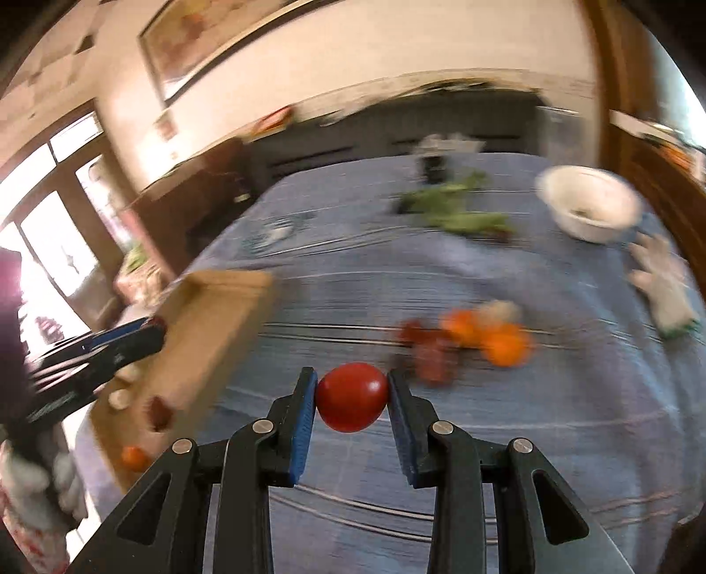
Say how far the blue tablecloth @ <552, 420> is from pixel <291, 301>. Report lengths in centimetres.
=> 29.0 cm.
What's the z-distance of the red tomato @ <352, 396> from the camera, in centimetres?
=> 10.6 cm.
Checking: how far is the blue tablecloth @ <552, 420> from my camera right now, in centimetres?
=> 14.2 cm.
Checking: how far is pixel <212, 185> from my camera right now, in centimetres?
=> 143.2 cm.
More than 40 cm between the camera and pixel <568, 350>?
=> No.
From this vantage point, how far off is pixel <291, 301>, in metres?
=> 0.315 m.
